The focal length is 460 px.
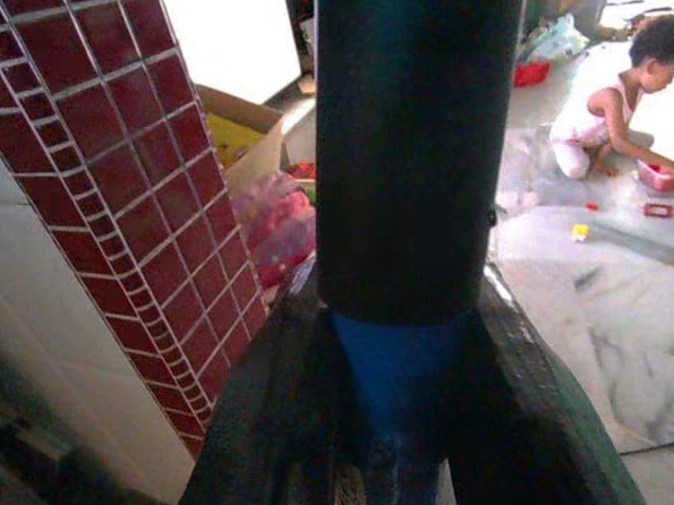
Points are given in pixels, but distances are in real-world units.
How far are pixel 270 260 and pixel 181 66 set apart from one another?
0.40 m

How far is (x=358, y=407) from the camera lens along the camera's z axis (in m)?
0.07

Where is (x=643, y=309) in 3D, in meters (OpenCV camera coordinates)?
(0.736, 0.137, 1.092)

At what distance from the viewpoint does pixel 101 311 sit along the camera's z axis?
43.8 centimetres

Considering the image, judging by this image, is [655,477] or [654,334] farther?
[654,334]

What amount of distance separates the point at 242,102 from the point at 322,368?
101.8 cm

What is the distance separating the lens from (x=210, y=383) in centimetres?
51.2

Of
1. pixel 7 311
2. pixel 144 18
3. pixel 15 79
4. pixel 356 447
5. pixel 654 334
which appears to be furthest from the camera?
pixel 654 334

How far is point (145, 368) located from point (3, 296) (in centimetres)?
20.5

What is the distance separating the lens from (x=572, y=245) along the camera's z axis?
1323mm

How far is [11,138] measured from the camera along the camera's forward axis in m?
0.33

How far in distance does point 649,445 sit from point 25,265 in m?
1.05

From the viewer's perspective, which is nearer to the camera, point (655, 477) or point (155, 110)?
point (155, 110)

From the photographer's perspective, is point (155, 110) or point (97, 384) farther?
point (97, 384)

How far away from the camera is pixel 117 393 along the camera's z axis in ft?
1.87

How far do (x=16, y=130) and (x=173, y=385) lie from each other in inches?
10.86

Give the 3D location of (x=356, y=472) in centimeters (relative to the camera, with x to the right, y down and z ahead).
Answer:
(0.3, 3.5, 7.4)

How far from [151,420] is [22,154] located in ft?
1.19

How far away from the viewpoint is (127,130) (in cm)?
38.4

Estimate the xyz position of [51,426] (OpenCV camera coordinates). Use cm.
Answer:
(-49.9, 30.4, 81.0)

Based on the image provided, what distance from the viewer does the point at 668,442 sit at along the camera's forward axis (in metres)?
0.86

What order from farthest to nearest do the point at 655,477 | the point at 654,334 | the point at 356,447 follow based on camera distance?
the point at 654,334
the point at 655,477
the point at 356,447

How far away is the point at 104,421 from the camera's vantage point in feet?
2.19
